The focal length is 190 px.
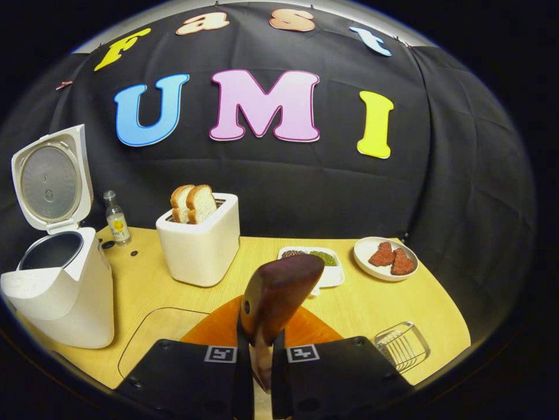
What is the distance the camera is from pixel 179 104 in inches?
17.73

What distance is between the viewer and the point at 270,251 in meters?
0.495

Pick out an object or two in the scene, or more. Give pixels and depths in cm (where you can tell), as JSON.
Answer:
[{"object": "plate", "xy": [386, 256], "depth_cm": 43.7}, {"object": "rice cooker", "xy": [60, 292]}, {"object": "white toaster", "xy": [199, 245], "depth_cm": 30.3}, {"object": "wire basket", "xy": [402, 345]}, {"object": "small bottle", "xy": [116, 219], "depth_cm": 39.7}]

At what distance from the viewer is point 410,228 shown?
760 mm

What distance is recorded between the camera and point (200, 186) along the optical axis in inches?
13.56

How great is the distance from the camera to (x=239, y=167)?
22.50 inches

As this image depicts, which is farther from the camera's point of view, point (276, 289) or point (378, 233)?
point (378, 233)

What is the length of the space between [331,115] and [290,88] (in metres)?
0.168

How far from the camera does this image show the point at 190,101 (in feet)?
1.494

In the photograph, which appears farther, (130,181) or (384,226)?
(384,226)

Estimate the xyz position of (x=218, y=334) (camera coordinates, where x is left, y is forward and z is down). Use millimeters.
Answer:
(30, 74, 75)

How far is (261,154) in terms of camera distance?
1.853 feet

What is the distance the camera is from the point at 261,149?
0.558 metres

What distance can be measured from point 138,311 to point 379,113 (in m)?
0.986

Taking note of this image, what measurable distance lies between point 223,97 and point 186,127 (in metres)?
0.162

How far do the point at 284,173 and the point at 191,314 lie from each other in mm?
516

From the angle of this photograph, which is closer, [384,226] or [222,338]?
[222,338]

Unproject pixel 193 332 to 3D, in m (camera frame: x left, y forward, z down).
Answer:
(0.044, 0.071, 0.075)
